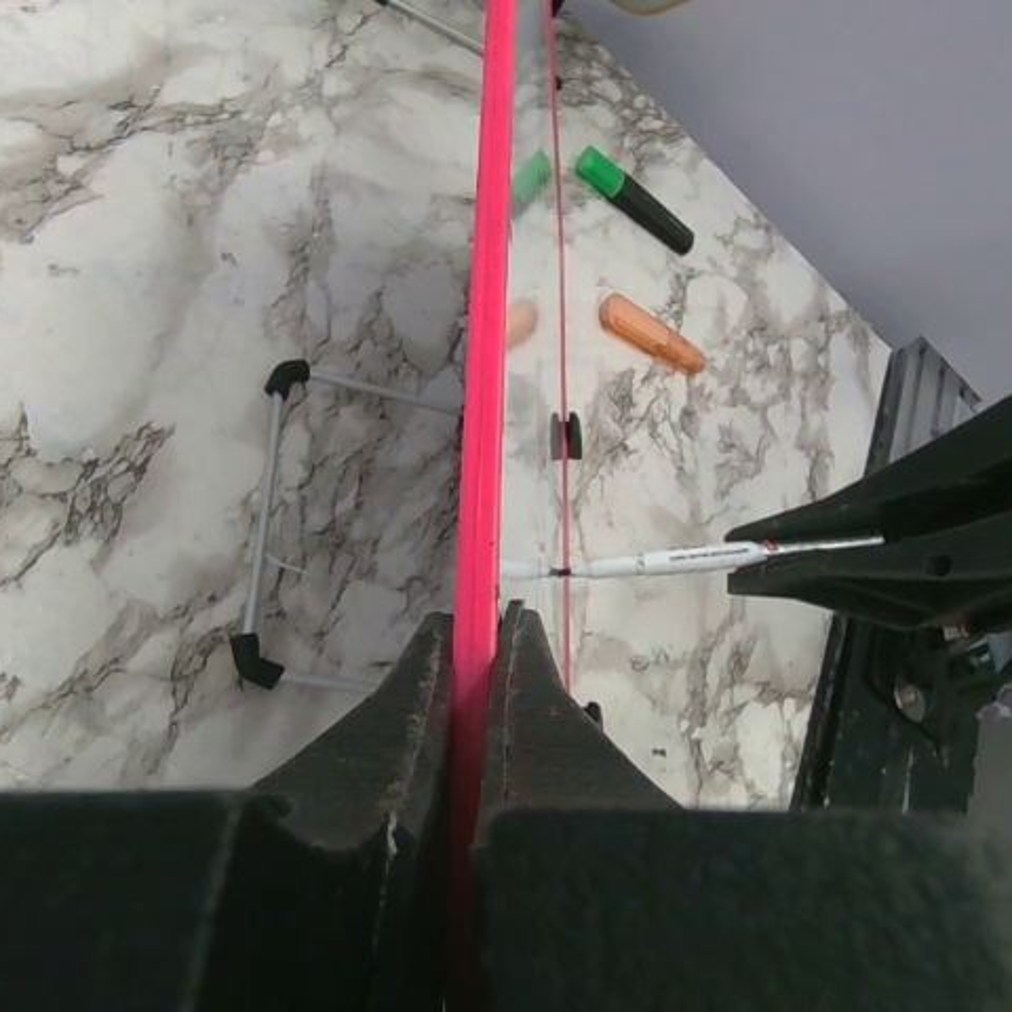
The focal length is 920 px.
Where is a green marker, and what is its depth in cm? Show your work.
Location: (597, 169)
Endpoints: (582, 157), (690, 248)
Span in pixels = sqrt((690 - 582)^2 + (248 - 157)^2) = 141 px
Physical span ≈ 10.4 cm
Depth = focal length * physical span / span in pixels = 920 * 10.4 / 141 = 67.9 cm
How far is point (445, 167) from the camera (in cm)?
56.6
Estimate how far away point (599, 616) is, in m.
0.486
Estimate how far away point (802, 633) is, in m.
0.581
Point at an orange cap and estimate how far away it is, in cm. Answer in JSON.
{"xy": [629, 321], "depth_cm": 59.0}
